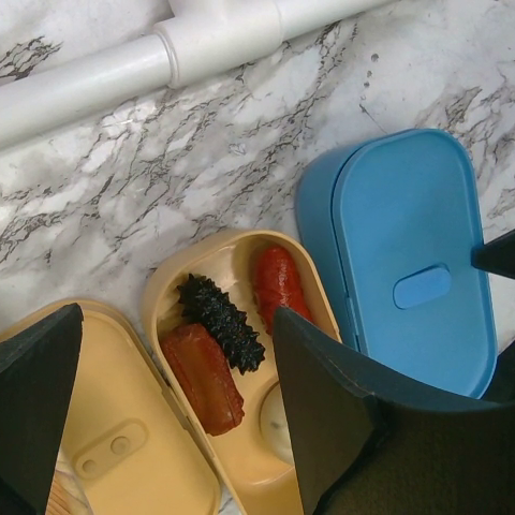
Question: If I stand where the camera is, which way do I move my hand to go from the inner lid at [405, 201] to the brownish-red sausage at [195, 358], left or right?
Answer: left

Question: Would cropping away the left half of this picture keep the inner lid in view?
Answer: yes

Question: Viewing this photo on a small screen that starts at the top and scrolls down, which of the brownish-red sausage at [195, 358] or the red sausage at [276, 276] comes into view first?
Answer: the red sausage

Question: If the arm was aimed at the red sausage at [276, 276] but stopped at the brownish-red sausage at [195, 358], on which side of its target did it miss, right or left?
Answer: left

